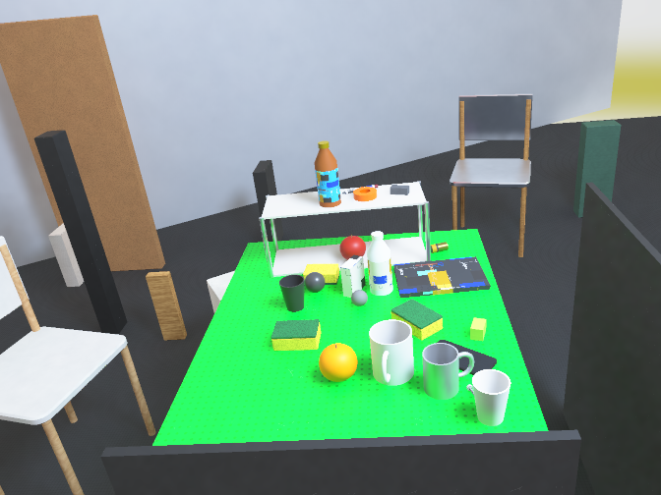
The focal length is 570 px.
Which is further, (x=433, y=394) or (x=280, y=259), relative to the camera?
(x=280, y=259)

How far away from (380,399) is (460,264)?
568 millimetres

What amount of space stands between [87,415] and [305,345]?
61.34 inches

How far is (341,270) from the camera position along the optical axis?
4.873 feet

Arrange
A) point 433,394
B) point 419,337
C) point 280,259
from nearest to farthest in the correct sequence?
point 433,394
point 419,337
point 280,259

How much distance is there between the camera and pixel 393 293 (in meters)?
1.508

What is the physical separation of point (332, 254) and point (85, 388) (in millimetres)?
1542

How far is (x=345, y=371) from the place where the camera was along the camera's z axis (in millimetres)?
1176

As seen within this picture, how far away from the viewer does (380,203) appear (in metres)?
1.578

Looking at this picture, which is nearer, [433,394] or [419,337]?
[433,394]

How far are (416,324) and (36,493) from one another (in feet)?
5.391

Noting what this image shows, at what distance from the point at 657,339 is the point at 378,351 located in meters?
0.675

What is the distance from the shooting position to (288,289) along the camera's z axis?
4.720 ft

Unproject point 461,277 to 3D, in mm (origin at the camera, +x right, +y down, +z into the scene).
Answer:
(355, 81, 1516)

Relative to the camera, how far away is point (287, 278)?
1491mm

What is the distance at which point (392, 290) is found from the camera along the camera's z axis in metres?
1.522

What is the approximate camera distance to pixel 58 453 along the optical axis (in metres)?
1.840

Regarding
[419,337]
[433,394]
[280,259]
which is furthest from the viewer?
[280,259]

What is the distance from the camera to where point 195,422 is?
3.787 feet

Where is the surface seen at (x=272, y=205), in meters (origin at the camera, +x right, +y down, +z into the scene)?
(-0.165, -0.120, 1.649)

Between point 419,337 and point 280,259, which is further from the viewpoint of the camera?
point 280,259

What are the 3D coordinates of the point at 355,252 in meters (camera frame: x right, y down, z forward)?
(0.074, 0.016, 1.644)

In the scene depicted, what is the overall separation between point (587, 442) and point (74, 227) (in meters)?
2.343
